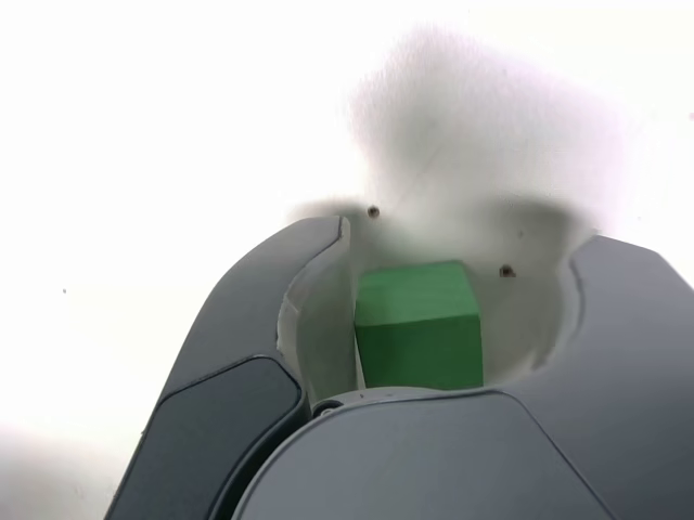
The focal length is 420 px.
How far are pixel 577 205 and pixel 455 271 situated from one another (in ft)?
0.166

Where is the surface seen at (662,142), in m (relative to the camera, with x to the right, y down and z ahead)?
(0.108, -0.040, 0.142)

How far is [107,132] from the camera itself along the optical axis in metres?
0.154

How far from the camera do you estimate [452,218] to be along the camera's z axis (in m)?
0.158

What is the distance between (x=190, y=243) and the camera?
17.0 centimetres

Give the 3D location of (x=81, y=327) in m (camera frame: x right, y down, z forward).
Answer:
(-0.120, 0.031, 0.193)

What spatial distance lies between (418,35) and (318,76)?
3.5 centimetres

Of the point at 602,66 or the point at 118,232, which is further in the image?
the point at 118,232

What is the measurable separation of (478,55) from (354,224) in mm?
71

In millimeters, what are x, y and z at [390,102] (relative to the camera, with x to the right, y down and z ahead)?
(16, -54, 143)

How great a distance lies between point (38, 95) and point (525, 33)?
168mm

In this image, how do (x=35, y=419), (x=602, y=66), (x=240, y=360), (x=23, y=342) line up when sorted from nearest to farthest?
(x=240, y=360)
(x=602, y=66)
(x=23, y=342)
(x=35, y=419)

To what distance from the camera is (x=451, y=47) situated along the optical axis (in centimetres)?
13.5

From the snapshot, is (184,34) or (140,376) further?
(140,376)

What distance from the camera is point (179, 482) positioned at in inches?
2.29

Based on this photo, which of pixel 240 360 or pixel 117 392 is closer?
pixel 240 360

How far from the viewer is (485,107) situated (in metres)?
0.142

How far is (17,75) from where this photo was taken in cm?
14.9

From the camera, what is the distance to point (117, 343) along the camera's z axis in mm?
195

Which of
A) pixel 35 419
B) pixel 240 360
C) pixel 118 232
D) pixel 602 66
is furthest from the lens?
pixel 35 419

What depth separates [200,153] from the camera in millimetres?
155

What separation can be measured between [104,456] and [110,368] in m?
0.063
